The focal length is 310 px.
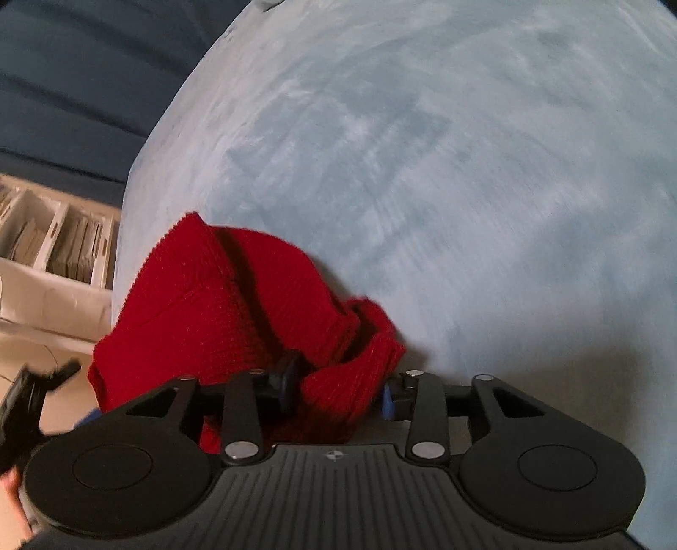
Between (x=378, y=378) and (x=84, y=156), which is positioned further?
(x=84, y=156)

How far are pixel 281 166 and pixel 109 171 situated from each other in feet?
3.924

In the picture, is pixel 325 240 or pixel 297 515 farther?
pixel 325 240

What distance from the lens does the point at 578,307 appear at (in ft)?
0.351

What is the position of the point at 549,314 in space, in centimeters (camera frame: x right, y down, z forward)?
(9.2, 1.3, 11.5)

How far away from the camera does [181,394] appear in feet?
0.257

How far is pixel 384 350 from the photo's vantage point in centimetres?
13.3

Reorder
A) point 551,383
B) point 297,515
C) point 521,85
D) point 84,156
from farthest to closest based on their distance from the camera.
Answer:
point 84,156, point 521,85, point 551,383, point 297,515

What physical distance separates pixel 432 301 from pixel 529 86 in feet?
0.482

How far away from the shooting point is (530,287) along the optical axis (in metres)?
0.124

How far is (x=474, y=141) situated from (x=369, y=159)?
78 mm

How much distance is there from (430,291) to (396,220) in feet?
0.166

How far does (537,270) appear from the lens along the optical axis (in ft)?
0.404

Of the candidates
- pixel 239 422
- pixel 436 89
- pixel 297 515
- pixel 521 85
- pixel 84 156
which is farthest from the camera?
pixel 84 156

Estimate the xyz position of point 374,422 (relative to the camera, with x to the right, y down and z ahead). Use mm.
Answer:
(18, 66, 142)

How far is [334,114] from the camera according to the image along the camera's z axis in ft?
0.827

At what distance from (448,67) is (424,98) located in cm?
3.5

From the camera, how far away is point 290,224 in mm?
250

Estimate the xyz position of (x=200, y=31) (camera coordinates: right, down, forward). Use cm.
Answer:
(-50.7, -94.4, 81.7)

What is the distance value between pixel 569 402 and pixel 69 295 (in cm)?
120.7

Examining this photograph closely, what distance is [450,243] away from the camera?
0.514 ft

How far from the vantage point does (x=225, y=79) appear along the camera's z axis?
54.5 cm

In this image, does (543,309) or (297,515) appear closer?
(297,515)
